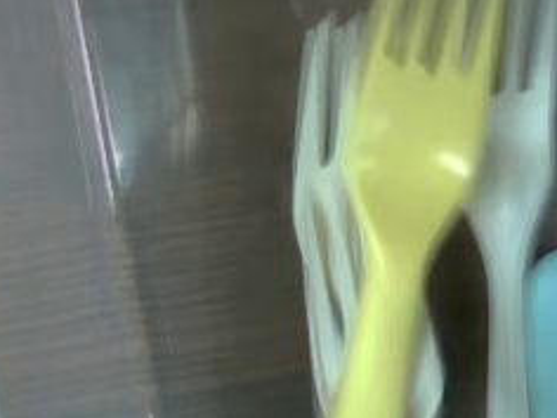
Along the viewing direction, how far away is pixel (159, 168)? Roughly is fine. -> Approx. 0.19 m
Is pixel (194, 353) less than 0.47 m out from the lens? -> Yes
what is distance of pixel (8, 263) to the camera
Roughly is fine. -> Approx. 0.19 m
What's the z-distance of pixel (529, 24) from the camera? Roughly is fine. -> Approx. 0.17 m
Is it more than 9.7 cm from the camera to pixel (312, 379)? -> Yes
